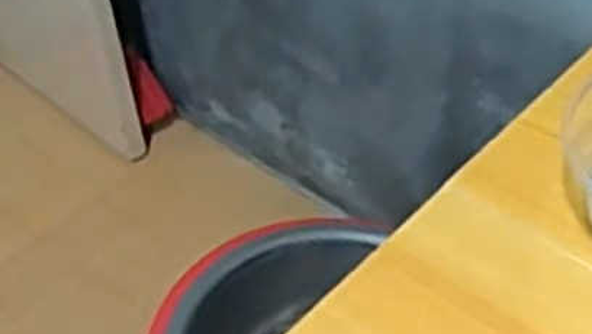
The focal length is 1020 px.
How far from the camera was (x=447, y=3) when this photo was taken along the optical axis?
87.7 cm

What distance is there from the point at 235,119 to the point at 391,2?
349mm

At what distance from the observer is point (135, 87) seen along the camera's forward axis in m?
1.23

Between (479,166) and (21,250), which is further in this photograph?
(21,250)

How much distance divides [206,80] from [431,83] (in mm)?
366

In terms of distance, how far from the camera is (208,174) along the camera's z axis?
47.61 inches

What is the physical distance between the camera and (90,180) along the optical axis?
1264 millimetres

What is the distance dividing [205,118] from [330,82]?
0.807 ft

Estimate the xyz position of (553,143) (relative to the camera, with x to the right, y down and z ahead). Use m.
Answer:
(0.137, -0.013, 0.538)

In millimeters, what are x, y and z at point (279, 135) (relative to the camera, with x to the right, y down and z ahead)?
(-19, -37, 1197)

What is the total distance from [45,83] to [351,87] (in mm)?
480

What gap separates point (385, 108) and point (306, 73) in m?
0.12

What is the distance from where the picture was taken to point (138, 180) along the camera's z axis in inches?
49.34

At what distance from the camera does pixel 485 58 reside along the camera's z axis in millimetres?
881

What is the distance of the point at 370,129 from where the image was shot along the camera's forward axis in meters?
1.05

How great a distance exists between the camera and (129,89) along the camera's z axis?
3.989 ft

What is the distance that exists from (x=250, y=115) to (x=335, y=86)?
0.588ft

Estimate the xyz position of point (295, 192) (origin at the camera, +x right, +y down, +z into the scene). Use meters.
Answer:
(0.000, 0.030, 1.219)

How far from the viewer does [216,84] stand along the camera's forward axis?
121.9 centimetres
